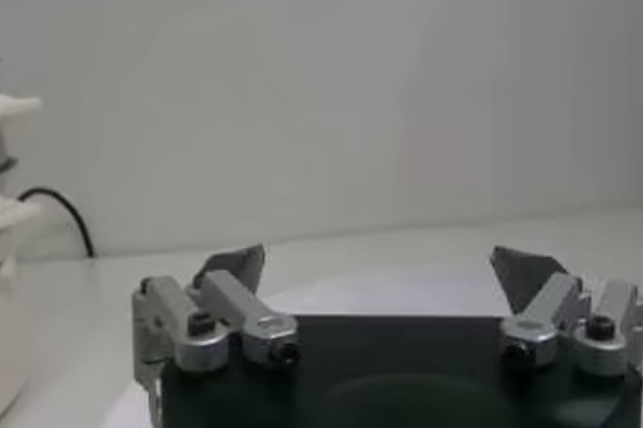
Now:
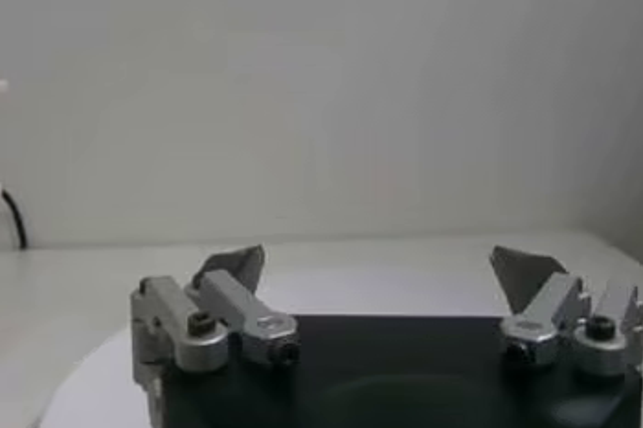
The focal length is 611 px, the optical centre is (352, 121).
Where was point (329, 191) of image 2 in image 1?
[388, 181]
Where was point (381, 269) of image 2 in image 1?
[445, 261]
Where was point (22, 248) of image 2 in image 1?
[89, 257]
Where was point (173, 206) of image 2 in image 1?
[232, 206]
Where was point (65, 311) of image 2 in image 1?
[128, 319]
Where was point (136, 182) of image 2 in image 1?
[194, 184]
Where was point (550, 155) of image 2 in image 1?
[623, 128]
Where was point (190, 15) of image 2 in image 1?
[233, 11]
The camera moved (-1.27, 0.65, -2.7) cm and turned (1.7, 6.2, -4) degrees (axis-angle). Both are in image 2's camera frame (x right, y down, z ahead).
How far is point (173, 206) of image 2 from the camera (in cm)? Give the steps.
Same point in image 1: (232, 206)
Lens distortion: small
Corrected for the turn = (232, 206) rotated by (-1.7, -6.2, 4) degrees = (154, 216)
Shift in x = 154 − 173 = -19 px
Pixels from centre = 154 − 352 = -198 px
Depth = (focal length × move right − pixels from centre × move ahead) / shift = (611 × (-1.27) − (-198) × (-2.7)) / (-19) = (-775.97 − 534.6) / (-19) = -1310.57 / (-19) = 69.0 cm
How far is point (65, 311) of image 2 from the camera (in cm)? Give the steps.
Same point in image 1: (128, 319)
Lens distortion: small
Corrected for the turn = (128, 319) rotated by (-1.7, -6.2, 4) degrees = (32, 330)
Shift in x = 32 − 65 = -33 px
Pixels from centre = 32 − 352 = -320 px
Depth = (focal length × move right − pixels from centre × move ahead) / shift = (611 × (-1.27) − (-320) × (-2.7)) / (-33) = (-775.97 − 864) / (-33) = -1639.97 / (-33) = 49.7 cm
